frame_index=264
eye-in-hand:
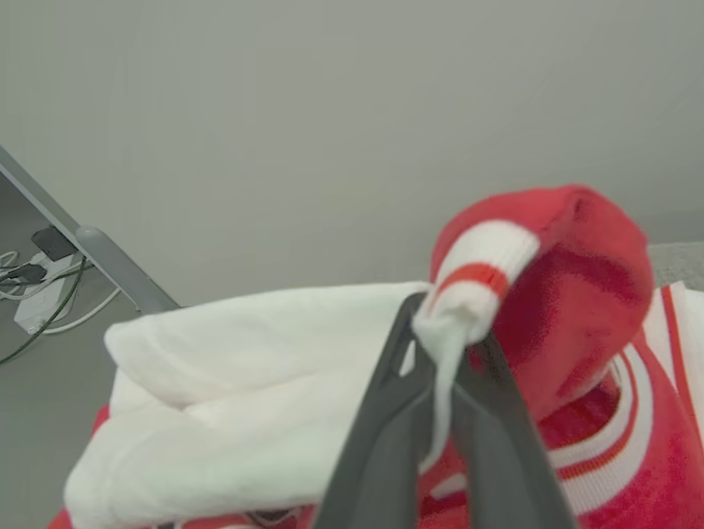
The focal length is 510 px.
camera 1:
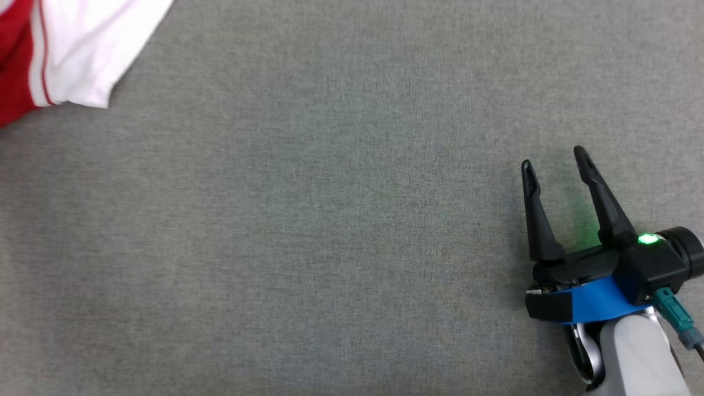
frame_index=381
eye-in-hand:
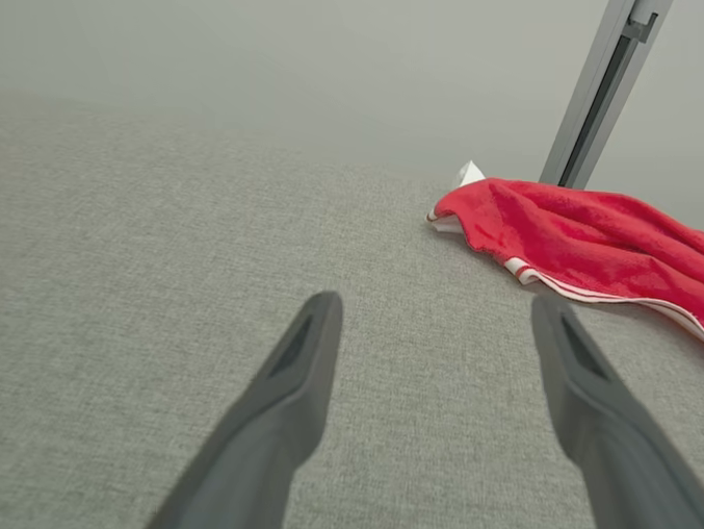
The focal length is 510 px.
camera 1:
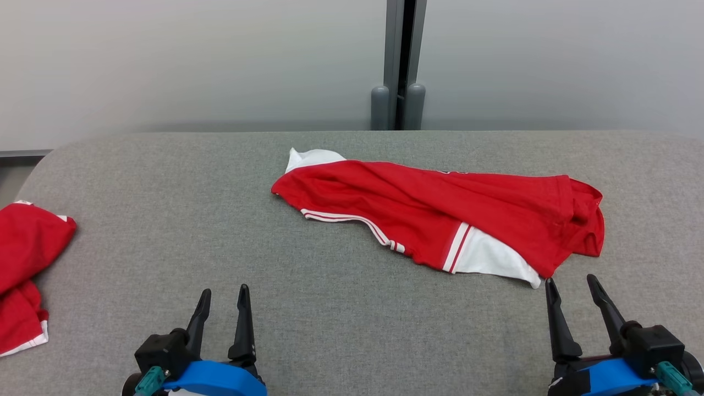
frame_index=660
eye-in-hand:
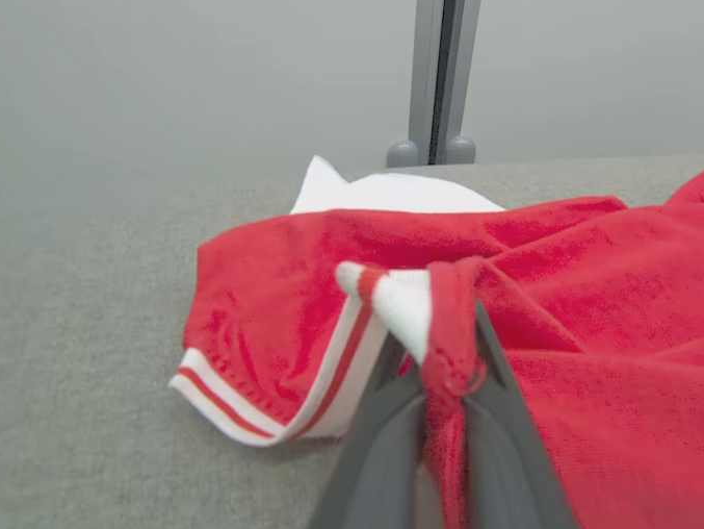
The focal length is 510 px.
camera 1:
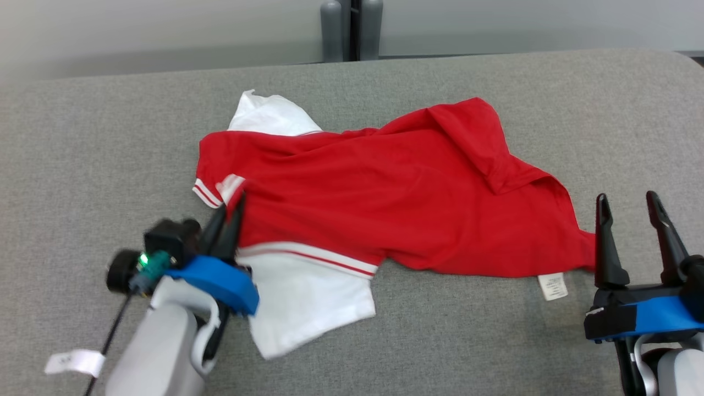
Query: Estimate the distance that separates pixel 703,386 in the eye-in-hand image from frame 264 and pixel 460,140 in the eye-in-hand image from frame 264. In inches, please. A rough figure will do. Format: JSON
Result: {"value_in": 14}
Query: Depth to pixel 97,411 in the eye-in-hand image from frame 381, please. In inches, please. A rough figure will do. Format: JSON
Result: {"value_in": 8}
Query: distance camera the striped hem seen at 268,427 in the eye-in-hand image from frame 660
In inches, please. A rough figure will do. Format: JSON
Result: {"value_in": 6}
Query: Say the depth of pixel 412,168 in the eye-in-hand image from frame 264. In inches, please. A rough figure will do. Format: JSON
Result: {"value_in": 20}
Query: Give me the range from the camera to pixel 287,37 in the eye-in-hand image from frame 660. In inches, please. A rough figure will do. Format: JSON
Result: {"value_in": 21}
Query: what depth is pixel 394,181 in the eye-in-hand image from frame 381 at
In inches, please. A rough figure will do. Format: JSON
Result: {"value_in": 15}
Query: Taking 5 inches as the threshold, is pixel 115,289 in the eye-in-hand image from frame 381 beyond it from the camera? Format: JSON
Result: {"value": true}
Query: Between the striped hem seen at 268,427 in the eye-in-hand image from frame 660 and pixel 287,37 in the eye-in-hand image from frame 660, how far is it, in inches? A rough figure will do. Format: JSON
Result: {"value_in": 18}
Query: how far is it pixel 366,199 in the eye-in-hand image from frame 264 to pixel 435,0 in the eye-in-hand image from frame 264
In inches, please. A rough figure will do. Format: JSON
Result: {"value_in": 8}
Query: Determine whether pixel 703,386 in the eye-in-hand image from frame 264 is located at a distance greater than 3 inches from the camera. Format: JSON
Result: {"value": true}
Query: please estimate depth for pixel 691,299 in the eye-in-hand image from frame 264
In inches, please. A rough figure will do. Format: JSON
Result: {"value_in": 7}
